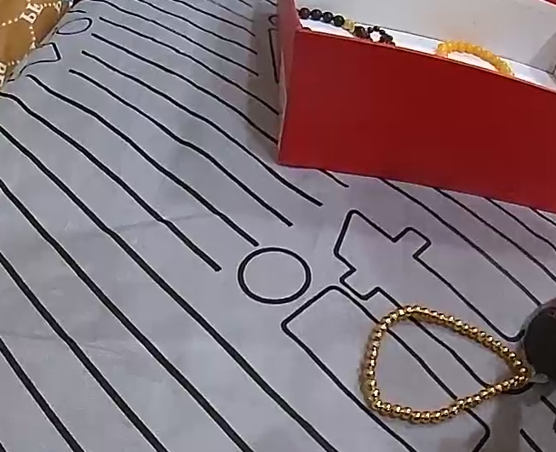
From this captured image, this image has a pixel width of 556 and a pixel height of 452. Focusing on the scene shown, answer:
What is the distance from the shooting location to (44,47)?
0.293 meters

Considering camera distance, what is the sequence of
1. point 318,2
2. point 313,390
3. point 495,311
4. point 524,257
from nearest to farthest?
point 313,390 → point 495,311 → point 524,257 → point 318,2

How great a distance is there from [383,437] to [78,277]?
0.115 meters

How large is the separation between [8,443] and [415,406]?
127mm

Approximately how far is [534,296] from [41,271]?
19.4 centimetres

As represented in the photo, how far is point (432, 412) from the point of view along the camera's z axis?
0.512 feet

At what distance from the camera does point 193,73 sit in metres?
0.273

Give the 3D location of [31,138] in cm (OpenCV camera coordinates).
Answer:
(-11.1, -4.4, 22.1)

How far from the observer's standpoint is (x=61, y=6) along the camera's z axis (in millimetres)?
341

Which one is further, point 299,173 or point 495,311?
point 299,173

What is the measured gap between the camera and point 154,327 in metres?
0.163

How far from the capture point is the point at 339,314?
0.582 feet

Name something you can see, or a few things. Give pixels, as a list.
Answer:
- bracelet (375, 366)

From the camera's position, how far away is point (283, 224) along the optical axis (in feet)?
0.669

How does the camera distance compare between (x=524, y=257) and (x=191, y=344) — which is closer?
(x=191, y=344)

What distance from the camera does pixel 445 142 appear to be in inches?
8.57

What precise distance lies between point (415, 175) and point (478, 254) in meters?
0.045

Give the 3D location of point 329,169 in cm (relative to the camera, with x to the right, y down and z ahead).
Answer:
(2.3, -2.5, 23.2)
